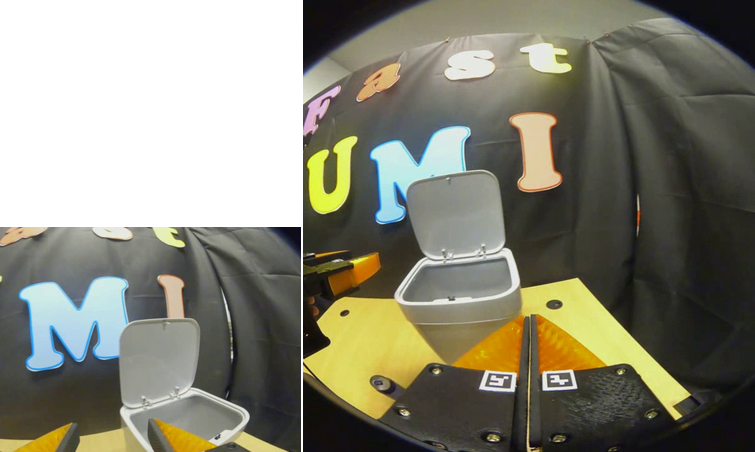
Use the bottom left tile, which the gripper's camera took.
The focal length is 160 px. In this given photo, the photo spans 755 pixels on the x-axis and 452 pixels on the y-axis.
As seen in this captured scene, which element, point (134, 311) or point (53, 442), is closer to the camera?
point (53, 442)

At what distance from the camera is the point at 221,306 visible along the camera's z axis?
908 mm

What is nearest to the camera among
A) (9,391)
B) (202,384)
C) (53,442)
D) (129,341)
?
(53,442)

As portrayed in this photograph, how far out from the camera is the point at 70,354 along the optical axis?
0.47 m

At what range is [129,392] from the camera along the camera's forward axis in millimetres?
284

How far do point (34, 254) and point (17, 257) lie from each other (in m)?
0.08

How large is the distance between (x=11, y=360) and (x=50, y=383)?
18.3 cm

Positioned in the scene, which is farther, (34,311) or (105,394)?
(105,394)

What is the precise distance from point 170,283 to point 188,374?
564mm

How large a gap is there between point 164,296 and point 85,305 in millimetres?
397

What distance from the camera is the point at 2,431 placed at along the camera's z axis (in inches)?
11.63

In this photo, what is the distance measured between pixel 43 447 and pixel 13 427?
63.4 cm

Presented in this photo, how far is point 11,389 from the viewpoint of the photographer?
0.35 m

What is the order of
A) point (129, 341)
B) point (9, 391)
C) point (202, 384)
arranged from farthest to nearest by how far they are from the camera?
1. point (202, 384)
2. point (9, 391)
3. point (129, 341)

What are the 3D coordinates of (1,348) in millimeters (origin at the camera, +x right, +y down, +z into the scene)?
(-509, 21, 345)

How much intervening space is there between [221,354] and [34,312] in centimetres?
101.3

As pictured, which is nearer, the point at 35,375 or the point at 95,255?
the point at 35,375

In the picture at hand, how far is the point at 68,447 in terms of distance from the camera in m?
0.08

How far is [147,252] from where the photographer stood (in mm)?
695

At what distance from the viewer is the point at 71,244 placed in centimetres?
47.9

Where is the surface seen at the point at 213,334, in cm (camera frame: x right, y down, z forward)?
(38.5, -4.1, 87.3)

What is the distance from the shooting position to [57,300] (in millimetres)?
442

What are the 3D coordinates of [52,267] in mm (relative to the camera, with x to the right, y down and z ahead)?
(-345, -336, 442)
